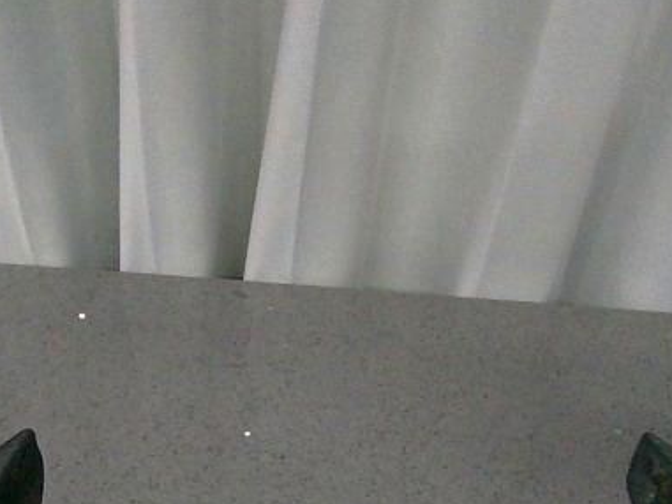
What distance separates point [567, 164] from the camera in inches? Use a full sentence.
In this image, the depth of point [567, 164] is roughly 24.2in.

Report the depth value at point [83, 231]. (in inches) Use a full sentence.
Point [83, 231] lies at roughly 26.0in from the camera.

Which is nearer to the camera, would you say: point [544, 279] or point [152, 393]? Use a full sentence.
Comparing point [544, 279] with point [152, 393], the nearer to the camera is point [152, 393].

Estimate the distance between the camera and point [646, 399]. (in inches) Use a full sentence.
The estimated depth of point [646, 399] from the camera is 22.0in.

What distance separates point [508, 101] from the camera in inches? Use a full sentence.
The camera depth at point [508, 101] is 23.5in.

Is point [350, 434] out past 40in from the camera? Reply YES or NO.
NO

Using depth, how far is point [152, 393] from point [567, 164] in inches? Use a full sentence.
distance from point [152, 393] to point [567, 164] is roughly 15.2in

